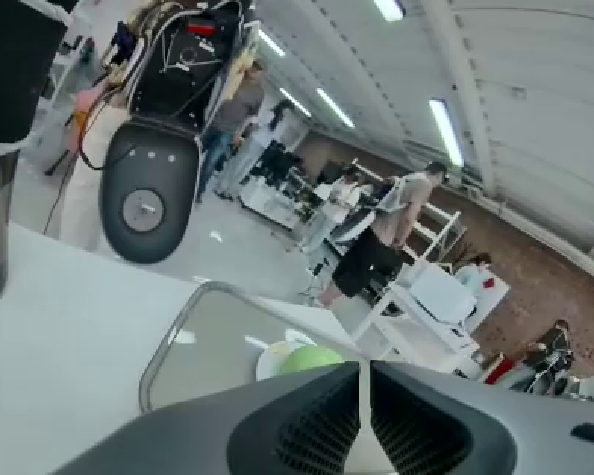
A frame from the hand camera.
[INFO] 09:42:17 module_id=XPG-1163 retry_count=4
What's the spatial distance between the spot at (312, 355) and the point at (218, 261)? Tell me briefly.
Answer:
Estimated: 6.4 ft.
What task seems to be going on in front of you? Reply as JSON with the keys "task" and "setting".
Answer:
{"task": "seems to be handling a round green object at a tray on a white table", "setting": "a busy workshop or lab with people and equipment"}
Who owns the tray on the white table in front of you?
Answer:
Can't tell from the photo.
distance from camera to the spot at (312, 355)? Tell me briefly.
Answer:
Estimated at 0.9 ft.
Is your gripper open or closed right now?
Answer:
It looks closed.
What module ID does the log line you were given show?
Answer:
XPG-1163
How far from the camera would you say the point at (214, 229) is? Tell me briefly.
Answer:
Depth: 8.3 ft.
